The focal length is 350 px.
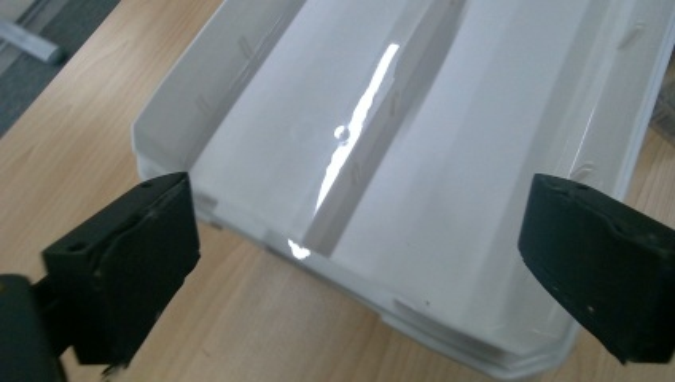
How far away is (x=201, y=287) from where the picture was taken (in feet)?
0.84

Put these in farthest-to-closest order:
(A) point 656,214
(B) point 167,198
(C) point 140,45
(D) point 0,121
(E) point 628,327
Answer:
1. (D) point 0,121
2. (C) point 140,45
3. (A) point 656,214
4. (B) point 167,198
5. (E) point 628,327

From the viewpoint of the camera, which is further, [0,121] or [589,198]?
[0,121]

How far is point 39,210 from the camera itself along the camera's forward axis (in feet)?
0.96

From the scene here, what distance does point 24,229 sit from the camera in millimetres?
287

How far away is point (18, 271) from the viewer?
275 mm

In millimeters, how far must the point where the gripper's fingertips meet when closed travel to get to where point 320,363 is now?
171

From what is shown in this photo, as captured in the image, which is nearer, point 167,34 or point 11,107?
point 167,34

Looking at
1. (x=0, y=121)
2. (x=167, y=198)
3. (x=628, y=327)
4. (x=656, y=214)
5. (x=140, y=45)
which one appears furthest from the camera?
(x=0, y=121)

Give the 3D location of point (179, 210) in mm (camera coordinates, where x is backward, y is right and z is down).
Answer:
(-79, -36, 4)

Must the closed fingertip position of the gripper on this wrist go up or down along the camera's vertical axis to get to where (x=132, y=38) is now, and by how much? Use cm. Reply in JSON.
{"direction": "up", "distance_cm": 14.9}

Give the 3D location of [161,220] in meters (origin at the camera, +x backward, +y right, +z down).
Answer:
(-0.073, -0.037, 0.006)

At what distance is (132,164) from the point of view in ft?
0.97

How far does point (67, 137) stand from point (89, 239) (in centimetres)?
33.4

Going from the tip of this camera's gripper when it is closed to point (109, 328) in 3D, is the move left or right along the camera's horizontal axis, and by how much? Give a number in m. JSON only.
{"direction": "left", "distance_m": 0.045}

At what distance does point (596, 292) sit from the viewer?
0.06m

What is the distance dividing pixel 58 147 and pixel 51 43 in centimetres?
129.8

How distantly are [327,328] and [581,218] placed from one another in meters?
0.20

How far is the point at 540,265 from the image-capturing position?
0.07 metres

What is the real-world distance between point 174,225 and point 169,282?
1.3 cm

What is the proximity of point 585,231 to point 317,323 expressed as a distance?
0.664 feet

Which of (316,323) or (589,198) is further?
(316,323)

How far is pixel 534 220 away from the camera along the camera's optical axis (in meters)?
0.08

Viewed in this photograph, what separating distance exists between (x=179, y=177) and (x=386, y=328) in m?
0.19

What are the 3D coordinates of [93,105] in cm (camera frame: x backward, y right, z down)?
(-32.4, -23.1, -8.1)

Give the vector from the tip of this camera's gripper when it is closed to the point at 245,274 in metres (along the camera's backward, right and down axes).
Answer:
(-0.147, -0.072, 0.066)

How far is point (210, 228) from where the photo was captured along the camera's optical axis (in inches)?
10.62
